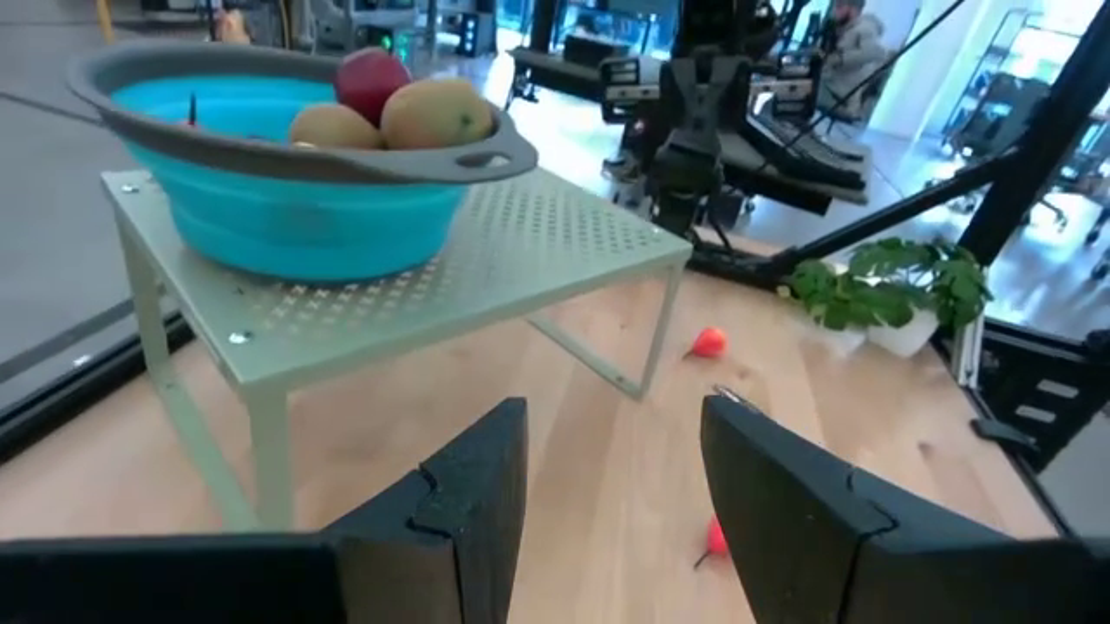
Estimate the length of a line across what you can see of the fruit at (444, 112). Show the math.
Real size ≈ 6.0 cm
Edges: (381, 117), (490, 110)
Size in pixels = √((490 - 381)² + (117 - 110)²) = 109 px
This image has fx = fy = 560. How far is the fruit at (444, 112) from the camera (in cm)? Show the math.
Depth = focal length × real size / size in pixels = 560 × 6.0 / 109 = 30.8 cm
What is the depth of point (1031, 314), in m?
3.043
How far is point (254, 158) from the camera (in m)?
0.206
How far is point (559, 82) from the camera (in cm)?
119.2
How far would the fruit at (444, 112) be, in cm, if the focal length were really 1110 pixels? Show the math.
Depth = focal length × real size / size in pixels = 1110 × 6.0 / 109 = 61.1 cm
